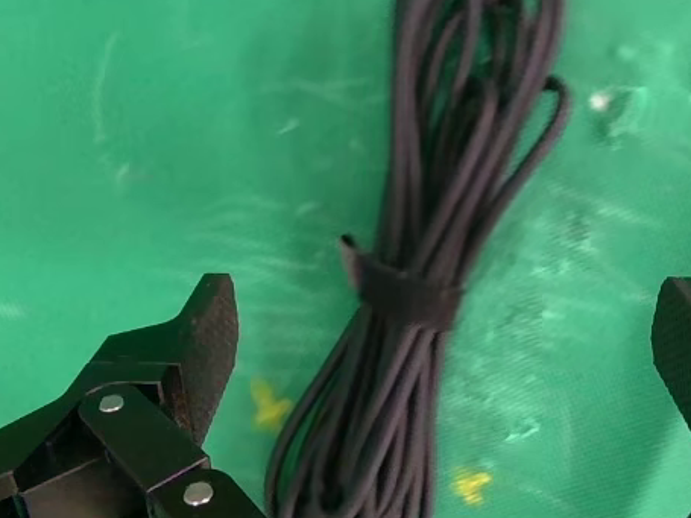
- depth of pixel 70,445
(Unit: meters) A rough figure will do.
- 0.11m from the camera.
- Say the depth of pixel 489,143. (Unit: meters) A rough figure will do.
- Looks like 0.16m.
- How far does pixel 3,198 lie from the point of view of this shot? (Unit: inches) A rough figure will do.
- It's roughly 8in from the lens.
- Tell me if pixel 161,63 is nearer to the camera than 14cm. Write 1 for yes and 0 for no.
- 0
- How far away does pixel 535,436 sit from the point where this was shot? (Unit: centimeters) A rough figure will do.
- Close to 20cm.
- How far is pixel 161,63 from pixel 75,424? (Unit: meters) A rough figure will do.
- They're about 0.11m apart.
